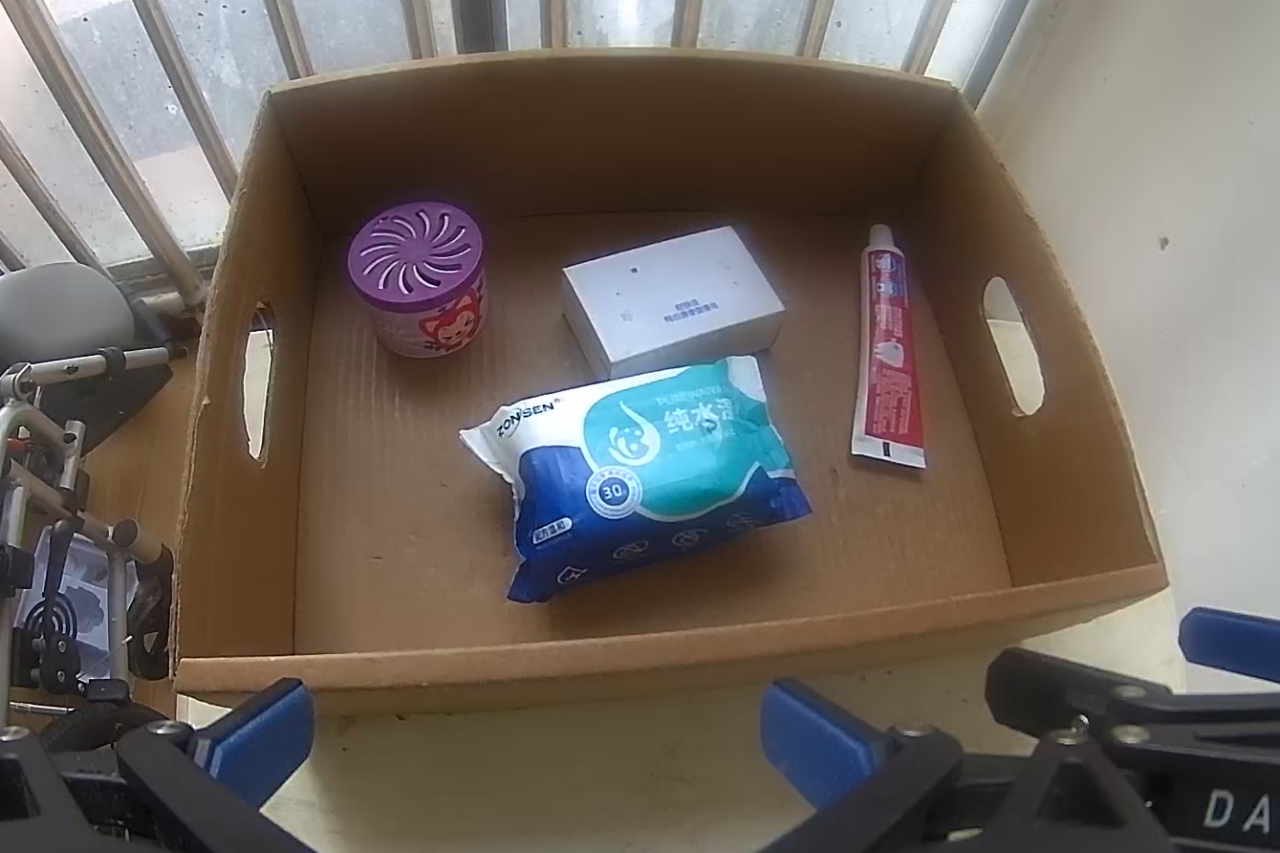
[request] Which way must the white carton seen at 677,300 move to reach the red toothpaste tube, left or right?
[reply] Right.
[request] Considering the gripper fingers open to 0.034 m, is the purple-lidded air-freshener jar too wide to fit between them? True or false?
[reply] True.
[request] To reach the red toothpaste tube, which way would the cardboard box seen at 348,559 need to slide across the image, right or left?
[reply] Right.
[request] which direction does the red toothpaste tube need to be dragged to reach the purple-lidded air-freshener jar, right or left?
[reply] Left.
[request] Considering only the vertical axis of the image, is the purple-lidded air-freshener jar down or up from the red toothpaste tube?
[reply] Up.
[request] For moving the white carton seen at 677,300 to the cardboard box seen at 348,559, state the direction in the image: up or down.
[reply] Down.
